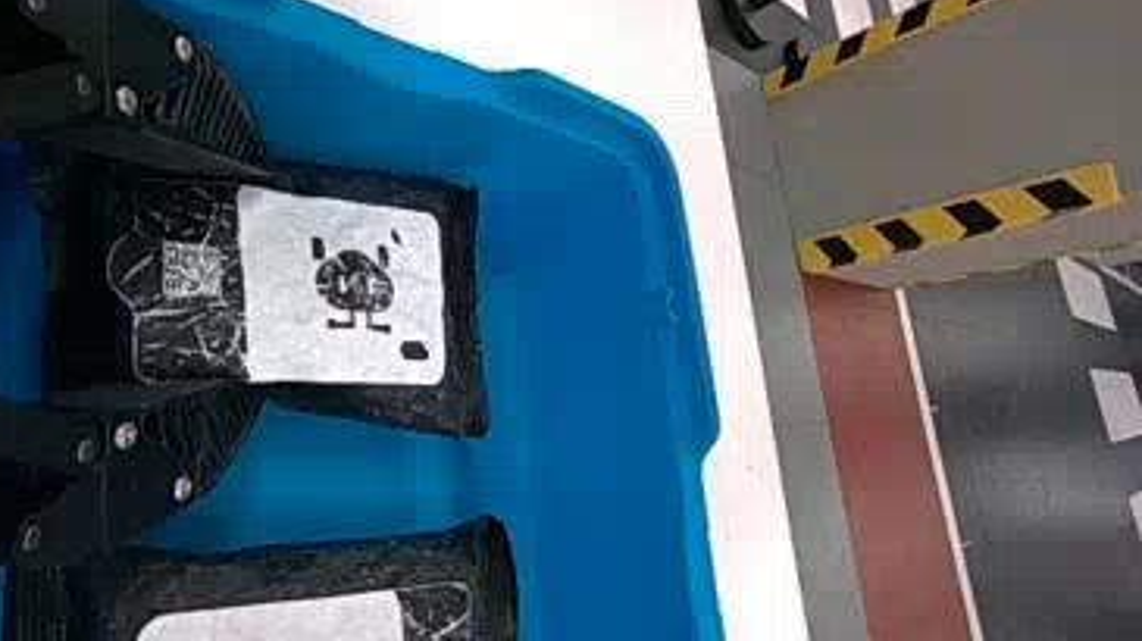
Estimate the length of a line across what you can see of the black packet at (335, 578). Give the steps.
Physical size ~ 13.7 cm
Edge pixels: (7, 578), (514, 578)
Size in pixels = 514 - 7 = 507 px
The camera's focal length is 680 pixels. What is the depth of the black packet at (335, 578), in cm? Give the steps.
Distance from the camera = focal length * physical size / size in pixels = 680 * 13.7 / 507 = 18.4 cm
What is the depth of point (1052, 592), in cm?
312.8
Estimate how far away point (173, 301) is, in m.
0.177
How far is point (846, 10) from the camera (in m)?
3.203
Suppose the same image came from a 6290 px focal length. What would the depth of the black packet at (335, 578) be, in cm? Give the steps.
Distance from the camera = focal length * physical size / size in pixels = 6290 * 13.7 / 507 = 170.0 cm
